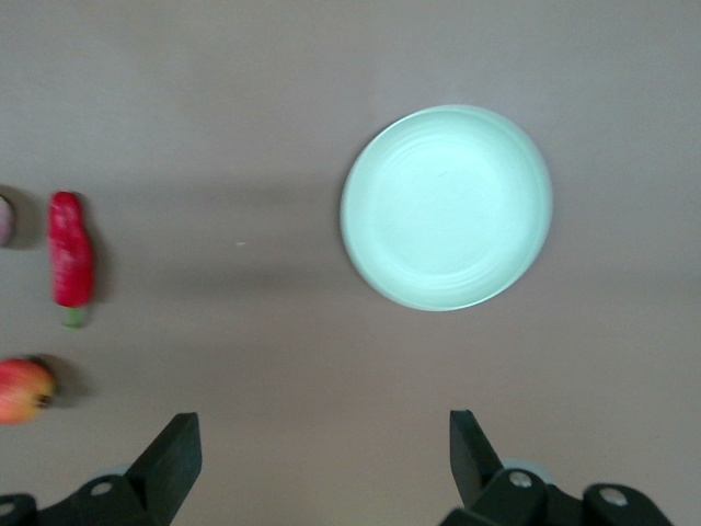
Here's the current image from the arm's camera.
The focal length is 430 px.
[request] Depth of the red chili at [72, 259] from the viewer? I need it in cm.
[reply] approximately 49.1cm
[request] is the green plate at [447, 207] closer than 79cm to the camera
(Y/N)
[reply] Y
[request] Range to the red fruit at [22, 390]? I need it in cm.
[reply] approximately 50.6cm
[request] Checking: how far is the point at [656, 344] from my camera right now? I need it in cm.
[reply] approximately 52.2cm
